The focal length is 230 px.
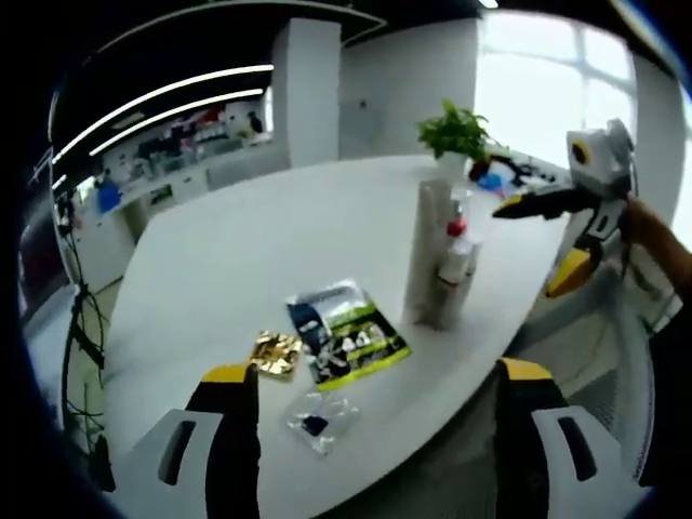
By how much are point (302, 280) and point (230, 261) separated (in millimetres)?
178

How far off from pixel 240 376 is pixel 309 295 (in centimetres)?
25.8

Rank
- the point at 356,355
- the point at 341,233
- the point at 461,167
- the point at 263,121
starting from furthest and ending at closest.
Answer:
1. the point at 263,121
2. the point at 461,167
3. the point at 341,233
4. the point at 356,355

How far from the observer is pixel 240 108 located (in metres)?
3.442

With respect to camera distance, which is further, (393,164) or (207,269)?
(393,164)

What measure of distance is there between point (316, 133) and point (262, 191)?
7.167ft

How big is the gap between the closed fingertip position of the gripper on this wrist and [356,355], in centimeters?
14.3

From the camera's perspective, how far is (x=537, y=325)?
0.261m

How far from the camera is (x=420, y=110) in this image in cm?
217.3

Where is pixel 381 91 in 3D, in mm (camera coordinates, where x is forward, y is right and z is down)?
(2344, 162, -2271)

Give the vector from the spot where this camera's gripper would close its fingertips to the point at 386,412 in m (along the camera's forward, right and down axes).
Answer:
(0.076, 0.021, 0.098)

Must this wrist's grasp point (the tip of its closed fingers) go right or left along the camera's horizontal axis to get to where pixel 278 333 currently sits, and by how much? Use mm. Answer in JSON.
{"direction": "left", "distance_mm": 116}

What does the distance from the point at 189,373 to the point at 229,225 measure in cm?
44.2

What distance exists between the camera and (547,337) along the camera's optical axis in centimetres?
23.5

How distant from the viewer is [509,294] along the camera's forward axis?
342mm

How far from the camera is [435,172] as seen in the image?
103.8 centimetres

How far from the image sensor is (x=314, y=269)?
38.9 cm

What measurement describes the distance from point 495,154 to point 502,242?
29.52 inches

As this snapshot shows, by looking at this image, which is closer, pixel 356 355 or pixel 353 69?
pixel 356 355

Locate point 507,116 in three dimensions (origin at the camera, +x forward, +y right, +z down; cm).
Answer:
(154.2, 132.5, -143.5)

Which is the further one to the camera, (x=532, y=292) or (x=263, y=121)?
(x=263, y=121)

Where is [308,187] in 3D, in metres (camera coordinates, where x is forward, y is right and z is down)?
(0.774, -0.215, -0.284)

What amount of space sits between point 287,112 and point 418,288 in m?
2.717

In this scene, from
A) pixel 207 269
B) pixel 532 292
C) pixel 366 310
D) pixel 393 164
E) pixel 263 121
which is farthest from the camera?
pixel 263 121

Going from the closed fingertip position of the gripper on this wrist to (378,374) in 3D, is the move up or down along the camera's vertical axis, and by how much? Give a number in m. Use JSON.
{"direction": "down", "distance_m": 0.070}

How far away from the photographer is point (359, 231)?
1.640 ft

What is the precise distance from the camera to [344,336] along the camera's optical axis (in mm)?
278
